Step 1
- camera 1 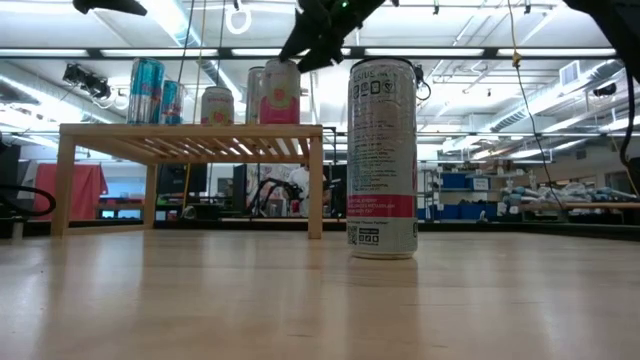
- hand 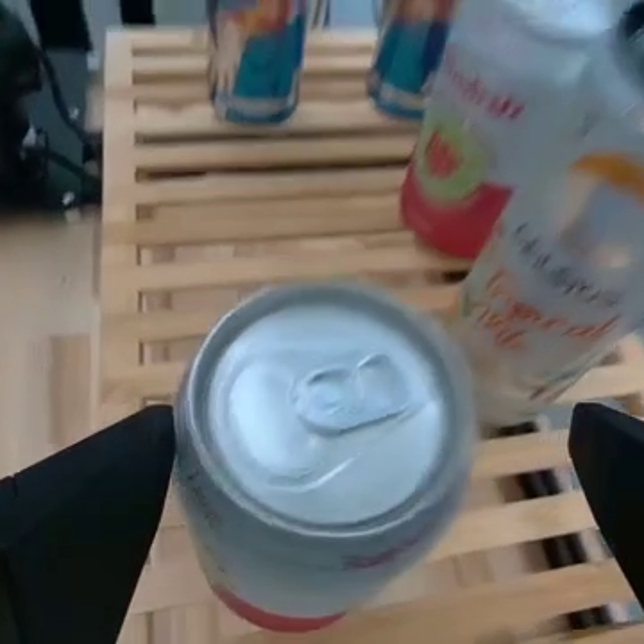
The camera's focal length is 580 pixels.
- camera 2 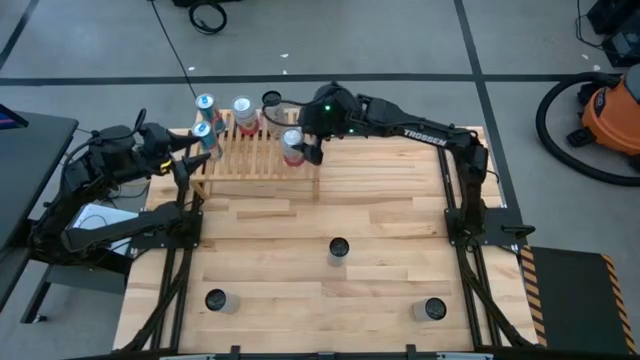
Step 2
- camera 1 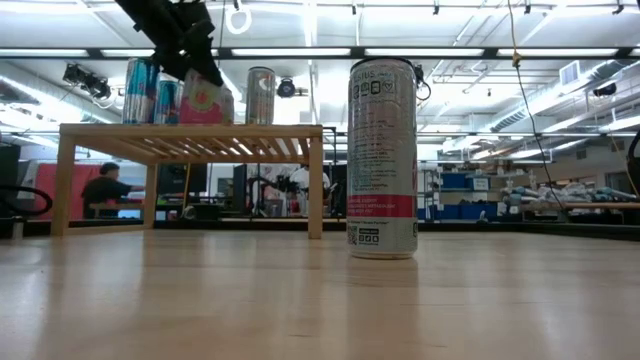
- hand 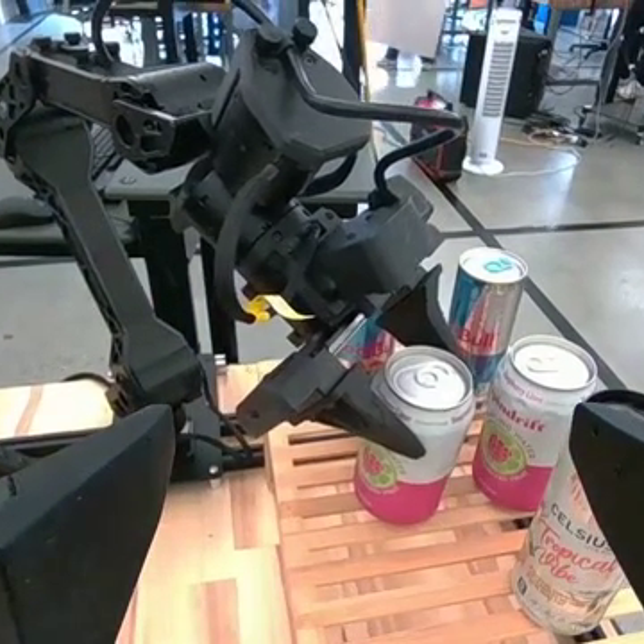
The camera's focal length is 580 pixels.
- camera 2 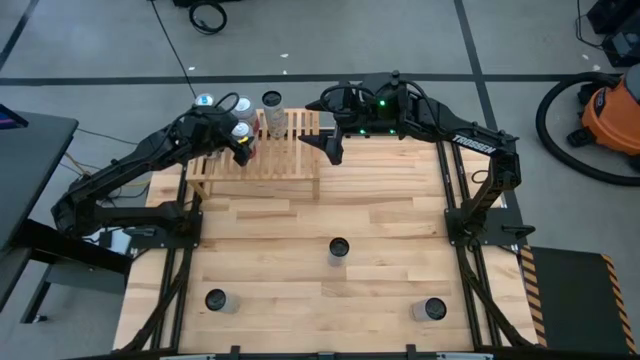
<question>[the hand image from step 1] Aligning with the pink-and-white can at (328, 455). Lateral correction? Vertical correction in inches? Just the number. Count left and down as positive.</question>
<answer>[0.4, 0.1]</answer>
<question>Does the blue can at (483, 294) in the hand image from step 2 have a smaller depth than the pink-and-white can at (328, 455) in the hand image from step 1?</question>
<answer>No.</answer>
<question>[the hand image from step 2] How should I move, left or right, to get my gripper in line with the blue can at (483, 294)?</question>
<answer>right</answer>
